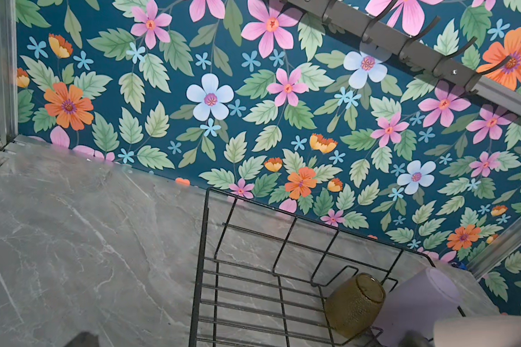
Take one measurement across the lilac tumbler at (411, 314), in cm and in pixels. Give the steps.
Real size ≈ 14.3 cm
Edge pixels: (378, 341), (452, 281)
Apparent size = √((452 − 378)² + (341 − 281)²) = 95 px
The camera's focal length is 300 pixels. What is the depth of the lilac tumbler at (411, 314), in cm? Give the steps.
Distance from the camera = focal length × real size / apparent size = 300 × 14.3 / 95 = 45.2 cm
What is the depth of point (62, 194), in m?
0.51
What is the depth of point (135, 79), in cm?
55.7
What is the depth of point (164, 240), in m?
0.52
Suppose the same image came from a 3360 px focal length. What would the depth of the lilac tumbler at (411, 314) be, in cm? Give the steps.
Distance from the camera = focal length × real size / apparent size = 3360 × 14.3 / 95 = 505.8 cm
